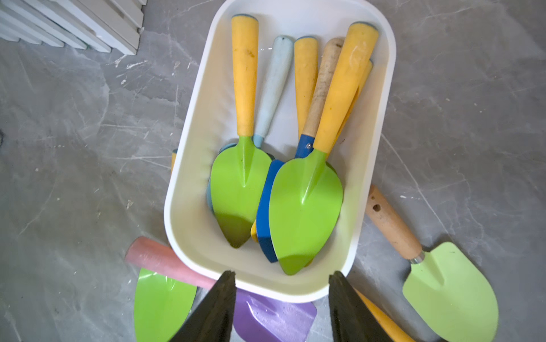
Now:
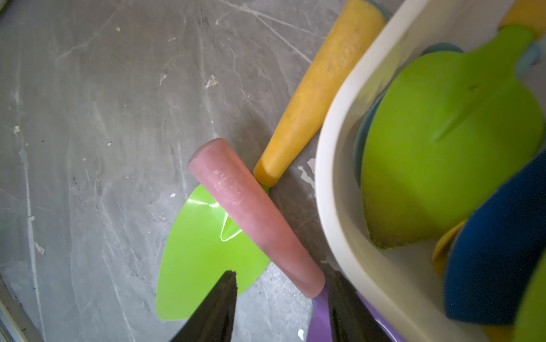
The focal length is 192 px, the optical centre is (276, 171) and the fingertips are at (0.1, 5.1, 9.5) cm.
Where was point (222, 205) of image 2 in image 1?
[153, 270]
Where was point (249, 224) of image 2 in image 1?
[168, 271]
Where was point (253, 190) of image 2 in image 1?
[165, 253]
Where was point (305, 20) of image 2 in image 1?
[168, 151]
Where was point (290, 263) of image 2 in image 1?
[200, 279]
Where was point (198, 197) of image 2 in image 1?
[144, 273]
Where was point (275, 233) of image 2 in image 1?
[184, 270]
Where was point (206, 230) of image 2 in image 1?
[156, 290]
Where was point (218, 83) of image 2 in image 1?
[134, 202]
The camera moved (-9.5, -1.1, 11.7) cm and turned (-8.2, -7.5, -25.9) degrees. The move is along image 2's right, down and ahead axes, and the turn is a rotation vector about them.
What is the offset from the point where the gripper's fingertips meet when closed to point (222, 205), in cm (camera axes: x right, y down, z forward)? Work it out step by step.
Match in image 1: (153, 270)
Lens distortion: small
Corrected for the turn = (153, 270) rotated by (8.2, 7.5, 25.9) degrees = (168, 182)
Disparity in x = 168 − 222 = -54 px
Pixels from centre = 168 − 276 = -108 px
Depth = (focal length × move right − pixels from centre × move ahead) / disparity = (192 × (-9.5) − (-108) × 11.7) / (-54) = (-1824 − (-1263.6)) / (-54) = -560.4 / (-54) = 10.4 cm
Right of the camera = (x − centre x) × depth / focal length = (222 − 276) × 10.4 / 192 = -2.9 cm
Down from the camera = (y − centre y) × depth / focal length = (205 − 171) × 10.4 / 192 = 1.8 cm
Offset = (right, down, depth) − fingertips = (-2.9, 1.8, 10.4) − (0.1, 5.1, 9.5) = (-3.0, -3.3, 0.9) cm
Between the fingers? no
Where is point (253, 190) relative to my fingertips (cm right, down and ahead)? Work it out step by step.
Match in image 1: (165, 253)
Lens distortion: small
Corrected for the turn = (165, 253) rotated by (8.2, 7.5, 25.9) degrees = (182, 174)
Disparity in x = 182 − 253 = -71 px
Pixels from centre = 182 − 276 = -94 px
Depth = (focal length × move right − pixels from centre × move ahead) / disparity = (192 × (-9.5) − (-94) × 11.7) / (-71) = (-1824 − (-1099.8)) / (-71) = -724.2 / (-71) = 10.2 cm
Right of the camera = (x − centre x) × depth / focal length = (253 − 276) × 10.2 / 192 = -1.2 cm
Down from the camera = (y − centre y) × depth / focal length = (190 − 171) × 10.2 / 192 = 1.0 cm
Offset = (right, down, depth) − fingertips = (-1.2, 1.0, 10.2) − (0.1, 5.1, 9.5) = (-1.3, -4.1, 0.7) cm
Between the fingers? no
